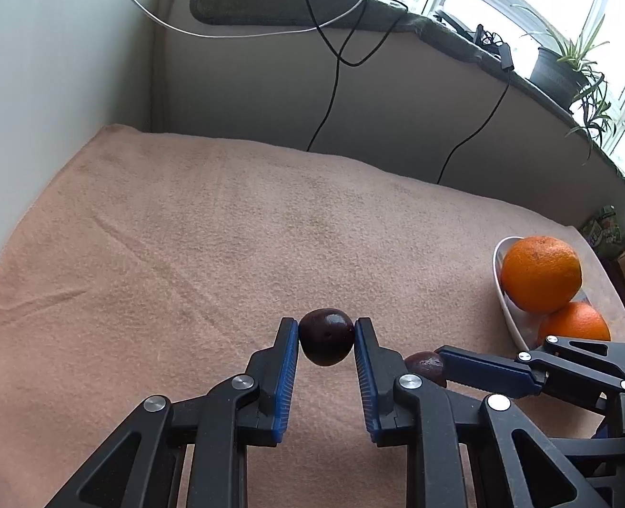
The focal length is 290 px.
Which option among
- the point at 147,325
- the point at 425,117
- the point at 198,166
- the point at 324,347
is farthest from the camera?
the point at 425,117

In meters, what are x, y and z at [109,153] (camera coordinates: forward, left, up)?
(0.219, 0.196, 0.095)

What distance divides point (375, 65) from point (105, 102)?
34.5 centimetres

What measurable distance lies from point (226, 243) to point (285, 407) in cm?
13.6

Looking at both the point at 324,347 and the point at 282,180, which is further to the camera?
the point at 282,180

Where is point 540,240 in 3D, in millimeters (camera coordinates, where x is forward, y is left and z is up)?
(179, -179, 10)

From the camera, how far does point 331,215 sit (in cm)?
23.5

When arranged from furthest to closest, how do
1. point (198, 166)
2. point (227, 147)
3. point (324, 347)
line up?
point (227, 147)
point (198, 166)
point (324, 347)

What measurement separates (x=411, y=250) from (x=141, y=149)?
26.6cm

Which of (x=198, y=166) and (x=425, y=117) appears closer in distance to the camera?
(x=198, y=166)

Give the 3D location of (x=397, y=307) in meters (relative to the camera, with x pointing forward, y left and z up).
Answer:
(0.193, -0.058, -0.037)

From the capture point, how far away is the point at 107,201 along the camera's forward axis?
0.607 ft

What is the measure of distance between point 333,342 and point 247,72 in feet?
1.23

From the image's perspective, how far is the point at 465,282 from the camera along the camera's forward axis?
0.23 metres

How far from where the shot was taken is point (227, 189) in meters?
0.23

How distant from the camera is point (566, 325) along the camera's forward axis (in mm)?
151

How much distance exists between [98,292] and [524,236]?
17.84 inches

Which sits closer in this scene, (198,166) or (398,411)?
(398,411)

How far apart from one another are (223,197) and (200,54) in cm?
26.0

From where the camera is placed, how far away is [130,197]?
0.20m

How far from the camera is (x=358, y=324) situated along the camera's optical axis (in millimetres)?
116

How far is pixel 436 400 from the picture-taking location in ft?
0.22

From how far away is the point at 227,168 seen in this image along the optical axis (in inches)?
9.64
